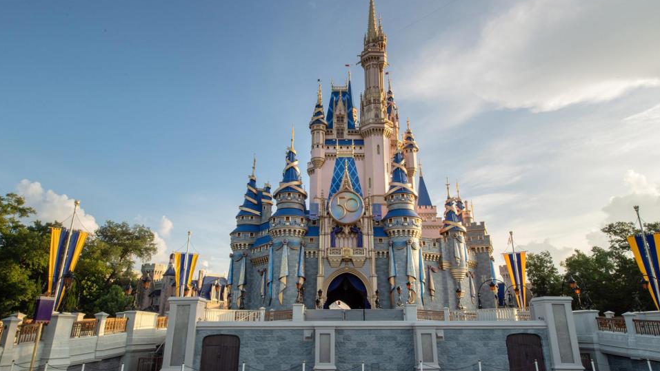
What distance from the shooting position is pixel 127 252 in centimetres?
6312

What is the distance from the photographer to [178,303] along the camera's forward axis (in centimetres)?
2086

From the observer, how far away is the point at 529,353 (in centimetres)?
2052

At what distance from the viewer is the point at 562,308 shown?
2077cm

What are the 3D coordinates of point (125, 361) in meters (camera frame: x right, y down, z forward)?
(-11.98, 10.34, 23.49)

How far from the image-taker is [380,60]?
180ft

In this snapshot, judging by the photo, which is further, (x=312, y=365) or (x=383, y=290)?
(x=383, y=290)

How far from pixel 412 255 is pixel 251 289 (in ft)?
57.4

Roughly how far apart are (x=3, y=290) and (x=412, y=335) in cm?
3460

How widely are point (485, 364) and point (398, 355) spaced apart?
15.2ft

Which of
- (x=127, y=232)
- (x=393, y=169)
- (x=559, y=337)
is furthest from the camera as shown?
(x=127, y=232)

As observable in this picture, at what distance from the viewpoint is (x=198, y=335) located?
20.6m

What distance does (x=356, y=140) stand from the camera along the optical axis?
51.1 m

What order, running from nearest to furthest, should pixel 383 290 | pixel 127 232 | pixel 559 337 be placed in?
pixel 559 337 → pixel 383 290 → pixel 127 232

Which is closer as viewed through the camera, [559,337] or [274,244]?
[559,337]

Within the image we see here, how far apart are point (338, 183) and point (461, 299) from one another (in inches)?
743

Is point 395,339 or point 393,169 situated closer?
point 395,339

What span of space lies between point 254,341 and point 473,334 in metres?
11.6

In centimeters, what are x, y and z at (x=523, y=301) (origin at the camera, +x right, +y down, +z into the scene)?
(1594, 958, 3199)

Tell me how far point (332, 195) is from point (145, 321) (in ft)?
69.8

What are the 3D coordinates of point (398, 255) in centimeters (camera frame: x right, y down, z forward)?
(689, 700, 3904)

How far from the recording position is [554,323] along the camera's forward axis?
67.1ft

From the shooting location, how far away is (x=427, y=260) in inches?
1666
